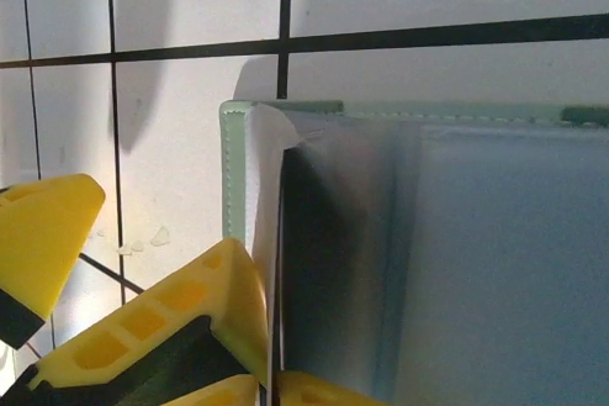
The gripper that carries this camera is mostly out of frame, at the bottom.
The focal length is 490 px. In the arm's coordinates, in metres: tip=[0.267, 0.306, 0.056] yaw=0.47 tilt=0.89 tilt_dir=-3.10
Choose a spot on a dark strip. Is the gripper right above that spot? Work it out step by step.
Dark strip: at (305, 264)
Spot straight below the gripper: (386, 342)
Offset right in the image ≈ -0.022 m
Offset up in the image ≈ 0.017 m
Image right, in the arm's axes = (cos(yaw), sin(yaw)) = (cos(0.47), sin(0.47)) = (0.892, 0.453)
Image up, in the arm's axes = (-sin(yaw), cos(yaw)) = (-0.453, 0.892)
Move = offset right × image right + offset up × image up = -0.022 × (0.892, 0.453) + 0.017 × (-0.453, 0.892) = (-0.027, 0.005) m
Goal = tip + move = (0.267, 0.306) + (-0.027, 0.005) = (0.240, 0.311) m
Distance to move = √((-0.027)² + 0.005²) = 0.027 m
Lined up (within 0.02 m)? 0.027 ≥ 0.02, so no
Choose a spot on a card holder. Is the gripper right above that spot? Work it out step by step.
Card holder: at (502, 264)
Spot straight below the gripper: (386, 342)
Offset right in the image ≈ 0.027 m
Offset up in the image ≈ 0.024 m
Image right, in the arm's axes = (cos(yaw), sin(yaw)) = (cos(0.47), sin(0.47)) = (0.892, 0.453)
Image up, in the arm's axes = (-sin(yaw), cos(yaw)) = (-0.453, 0.892)
Move = offset right × image right + offset up × image up = 0.027 × (0.892, 0.453) + 0.024 × (-0.453, 0.892) = (0.013, 0.034) m
Goal = tip + move = (0.267, 0.306) + (0.013, 0.034) = (0.280, 0.340) m
Distance to move = √(0.013² + 0.034²) = 0.036 m
Lined up (within 0.02 m)? 0.036 ≥ 0.02, so no
